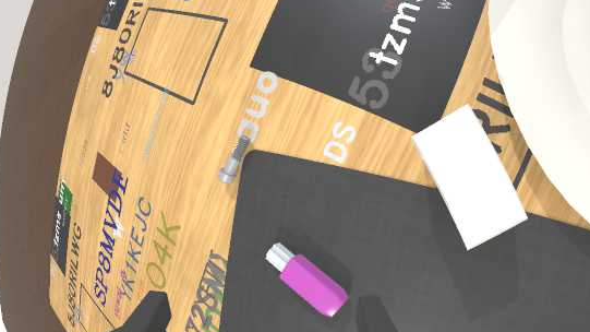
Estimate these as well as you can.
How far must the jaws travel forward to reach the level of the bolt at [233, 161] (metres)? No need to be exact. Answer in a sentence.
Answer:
For the fingertips to be even with the bolt at [233, 161], the arm must advance 0.12 m.
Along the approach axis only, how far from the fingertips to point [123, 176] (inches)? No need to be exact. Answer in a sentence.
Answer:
The remaining forward travel before the fingers are even with point [123, 176] is 8 in.
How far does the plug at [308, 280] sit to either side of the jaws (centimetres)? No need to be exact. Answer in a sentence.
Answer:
Centering the tool tip on the plug at [308, 280] calls for a sideways translation of 2 cm to the right.
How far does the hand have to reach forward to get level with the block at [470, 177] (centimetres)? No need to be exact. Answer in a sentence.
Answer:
Only counting the approach direction, the block at [470, 177] is forward of the fingertip plane by 2 cm.
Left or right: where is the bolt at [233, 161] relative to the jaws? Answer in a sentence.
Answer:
To grasp the bolt at [233, 161], the jaws have to slide left.
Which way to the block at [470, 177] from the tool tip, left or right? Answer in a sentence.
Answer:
Horizontally, the block at [470, 177] is offset from the gripper to the right.
